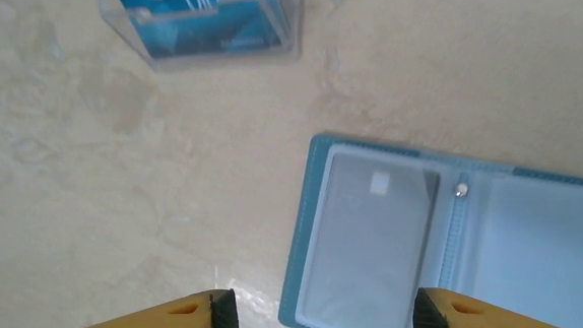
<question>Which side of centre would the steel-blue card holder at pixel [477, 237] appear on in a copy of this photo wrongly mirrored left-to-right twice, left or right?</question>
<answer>right</answer>
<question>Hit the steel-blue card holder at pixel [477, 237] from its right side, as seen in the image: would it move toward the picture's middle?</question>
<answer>yes</answer>
